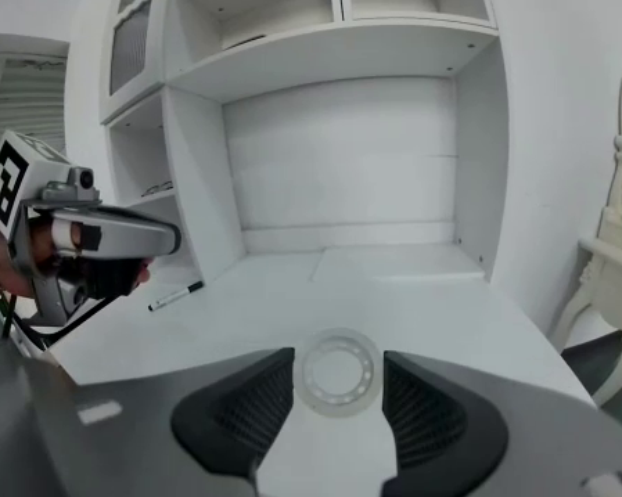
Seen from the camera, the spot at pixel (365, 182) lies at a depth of 58.0 cm.
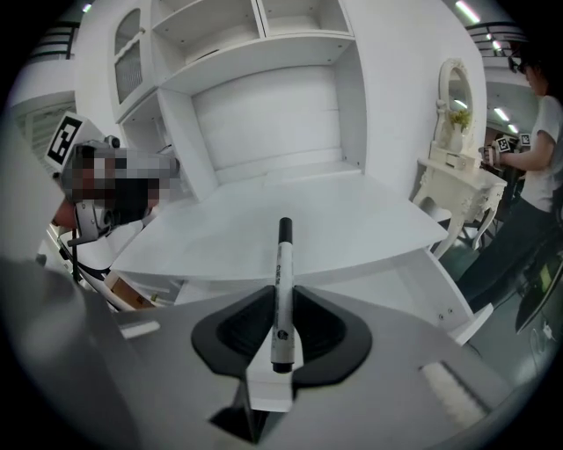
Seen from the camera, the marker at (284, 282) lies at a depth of 10.8 cm.
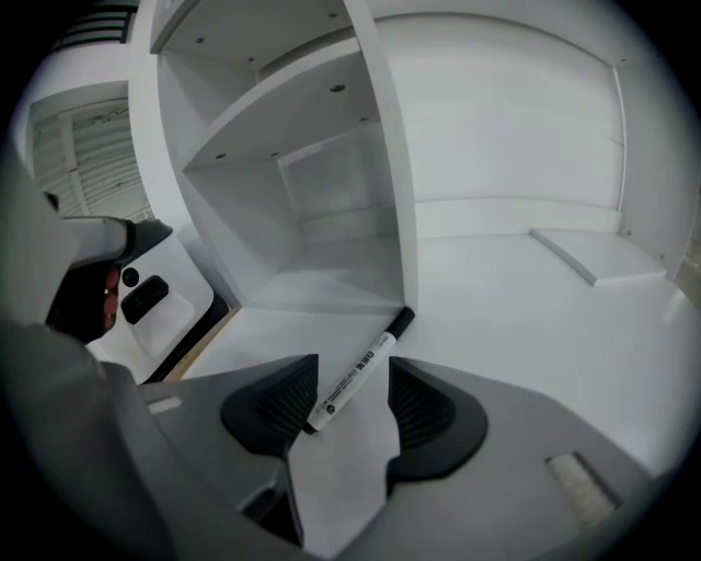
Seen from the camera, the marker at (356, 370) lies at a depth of 12.7 cm.
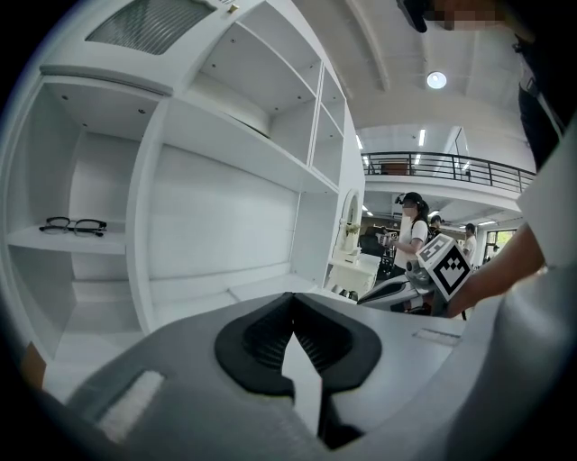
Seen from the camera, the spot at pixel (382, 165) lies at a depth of 364.5 cm.
